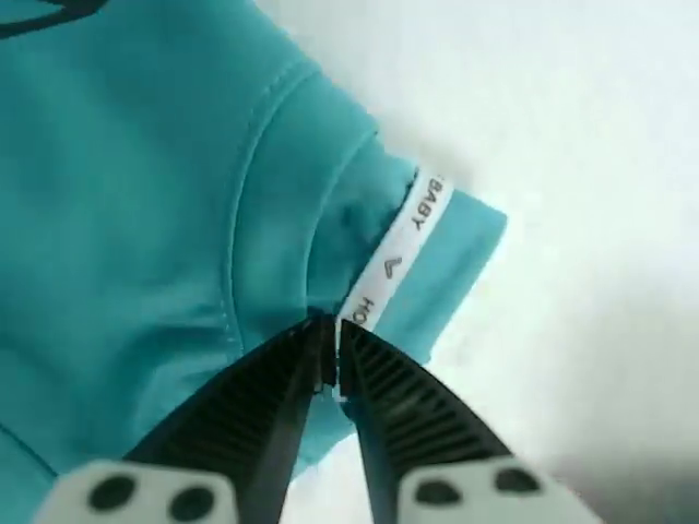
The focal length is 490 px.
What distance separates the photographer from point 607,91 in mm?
144

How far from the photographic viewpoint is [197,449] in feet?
0.277

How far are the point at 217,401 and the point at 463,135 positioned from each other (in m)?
0.097

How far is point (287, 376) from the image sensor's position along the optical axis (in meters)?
0.104

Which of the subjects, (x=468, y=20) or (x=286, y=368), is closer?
(x=286, y=368)

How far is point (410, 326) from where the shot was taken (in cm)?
13.4

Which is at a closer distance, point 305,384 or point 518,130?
point 305,384

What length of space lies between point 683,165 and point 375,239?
102mm

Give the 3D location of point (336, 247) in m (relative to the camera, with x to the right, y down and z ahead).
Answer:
(-0.006, -0.004, 0.128)

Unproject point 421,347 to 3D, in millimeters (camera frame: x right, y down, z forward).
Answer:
(17, 24, 137)

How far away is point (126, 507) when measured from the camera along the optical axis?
69 mm

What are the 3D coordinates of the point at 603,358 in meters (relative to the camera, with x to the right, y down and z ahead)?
(0.080, 0.032, 0.162)

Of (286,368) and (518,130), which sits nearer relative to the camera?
(286,368)

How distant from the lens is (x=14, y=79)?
11.4 centimetres

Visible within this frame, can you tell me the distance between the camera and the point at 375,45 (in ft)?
0.438

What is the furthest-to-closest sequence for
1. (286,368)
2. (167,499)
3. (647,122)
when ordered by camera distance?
(647,122)
(286,368)
(167,499)

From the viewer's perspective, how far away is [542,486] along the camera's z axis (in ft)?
0.244

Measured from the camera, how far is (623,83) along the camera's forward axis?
0.474ft

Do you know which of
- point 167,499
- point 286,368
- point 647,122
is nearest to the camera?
point 167,499

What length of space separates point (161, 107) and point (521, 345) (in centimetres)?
12.4

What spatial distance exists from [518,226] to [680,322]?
0.220ft

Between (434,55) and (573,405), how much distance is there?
0.392 ft

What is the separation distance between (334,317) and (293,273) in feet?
0.054
